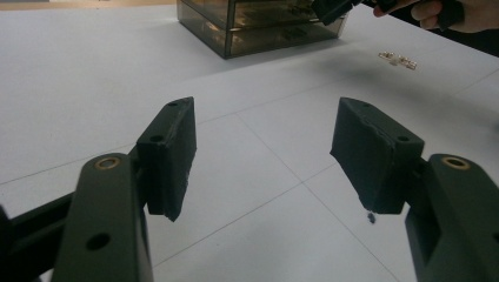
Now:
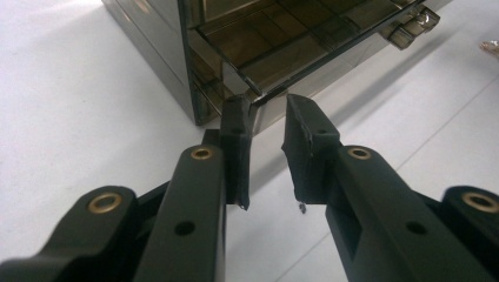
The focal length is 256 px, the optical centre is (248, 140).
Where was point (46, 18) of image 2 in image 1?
[148, 23]
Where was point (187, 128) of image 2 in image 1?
[218, 60]
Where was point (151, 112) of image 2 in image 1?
[200, 54]
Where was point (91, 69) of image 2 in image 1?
[170, 39]
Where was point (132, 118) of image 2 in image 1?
[191, 54]
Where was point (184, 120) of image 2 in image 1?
[216, 58]
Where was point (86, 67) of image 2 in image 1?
[168, 38]
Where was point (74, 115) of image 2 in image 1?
[163, 50]
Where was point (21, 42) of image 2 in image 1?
[137, 28]
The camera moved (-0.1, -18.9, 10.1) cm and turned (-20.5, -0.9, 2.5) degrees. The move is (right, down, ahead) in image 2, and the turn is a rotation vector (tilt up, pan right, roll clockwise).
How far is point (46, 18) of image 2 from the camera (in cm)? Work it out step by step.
Match in image 1: (148, 23)
Lens distortion: small
Corrected for the turn = (148, 23) rotated by (20.5, 0.9, -2.5) degrees = (117, -108)
Shift in y = -108 - 18 = -126 px
Pixels from centre = -108 - 140 = -248 px
Depth = (focal length * move down - pixels from centre * move ahead) / shift = (256 * (-18.9) - (-248) * 10.1) / (-126) = (-4838.4 - (-2504.8)) / (-126) = -2333.6 / (-126) = 18.5 cm
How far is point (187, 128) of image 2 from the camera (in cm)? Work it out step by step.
Match in image 1: (218, 60)
Lens distortion: small
Corrected for the turn = (218, 60) rotated by (20.5, 0.9, -2.5) degrees = (210, -57)
Shift in y = -57 - 128 = -185 px
Pixels from centre = -57 - 140 = -197 px
Depth = (focal length * move down - pixels from centre * move ahead) / shift = (256 * (-18.9) - (-197) * 10.1) / (-185) = (-4838.4 - (-1989.7)) / (-185) = -2848.7 / (-185) = 15.4 cm
